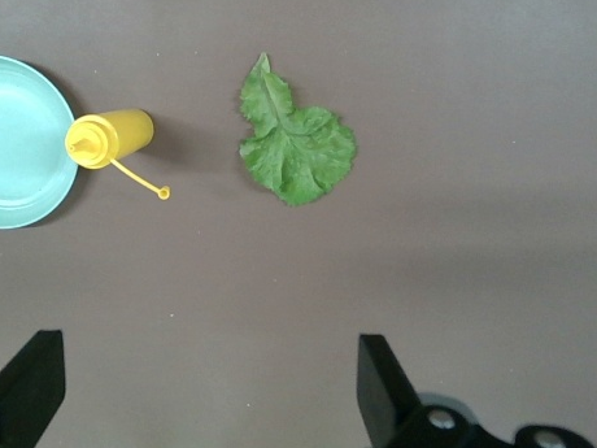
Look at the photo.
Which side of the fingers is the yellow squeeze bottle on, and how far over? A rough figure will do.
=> About 11 centimetres left.
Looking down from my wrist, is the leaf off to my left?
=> No
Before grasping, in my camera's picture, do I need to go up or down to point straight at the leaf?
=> It has to go up to point at the leaf.
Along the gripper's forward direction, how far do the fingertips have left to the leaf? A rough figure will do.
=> 41 centimetres.
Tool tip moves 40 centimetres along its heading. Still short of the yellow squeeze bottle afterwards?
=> No
